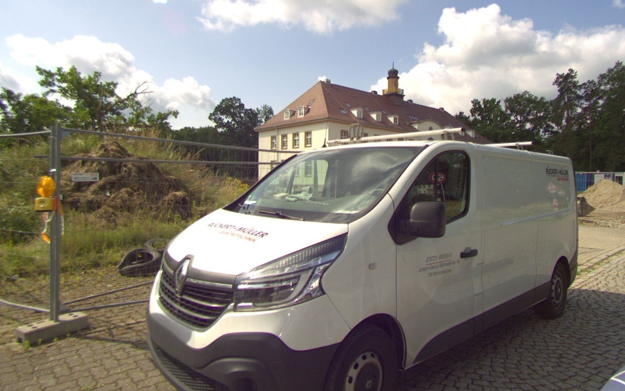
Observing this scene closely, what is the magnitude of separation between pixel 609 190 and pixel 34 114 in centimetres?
5579

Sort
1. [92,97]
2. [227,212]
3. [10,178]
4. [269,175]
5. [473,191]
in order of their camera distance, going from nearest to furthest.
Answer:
[473,191] < [227,212] < [269,175] < [10,178] < [92,97]

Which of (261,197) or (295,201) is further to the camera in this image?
(261,197)

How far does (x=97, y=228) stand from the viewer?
23.7 ft

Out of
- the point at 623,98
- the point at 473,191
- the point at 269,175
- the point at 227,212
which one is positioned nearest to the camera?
the point at 473,191

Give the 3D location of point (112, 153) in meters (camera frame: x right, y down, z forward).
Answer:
(-5.10, -1.03, 10.01)

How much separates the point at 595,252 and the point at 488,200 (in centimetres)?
777

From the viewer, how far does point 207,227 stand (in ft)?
10.5

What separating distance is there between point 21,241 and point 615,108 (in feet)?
304

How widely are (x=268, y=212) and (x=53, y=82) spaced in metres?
65.5

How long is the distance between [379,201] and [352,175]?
1.88 metres

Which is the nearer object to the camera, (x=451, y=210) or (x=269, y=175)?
(x=451, y=210)

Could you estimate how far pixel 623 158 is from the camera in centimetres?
7981

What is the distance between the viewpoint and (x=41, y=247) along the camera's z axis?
6742 mm

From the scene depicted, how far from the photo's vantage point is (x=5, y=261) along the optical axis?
238 inches

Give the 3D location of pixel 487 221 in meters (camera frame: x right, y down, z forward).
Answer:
(1.50, 0.21, 3.48)

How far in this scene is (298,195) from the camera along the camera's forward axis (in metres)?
3.48

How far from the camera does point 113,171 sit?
32.0ft

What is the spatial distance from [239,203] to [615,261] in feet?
27.4

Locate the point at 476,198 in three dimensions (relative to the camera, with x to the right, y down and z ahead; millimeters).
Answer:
(1376, 21, 3389)

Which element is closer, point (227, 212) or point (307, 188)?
point (307, 188)

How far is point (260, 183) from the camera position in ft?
13.2

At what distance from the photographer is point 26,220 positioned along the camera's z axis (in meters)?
7.94
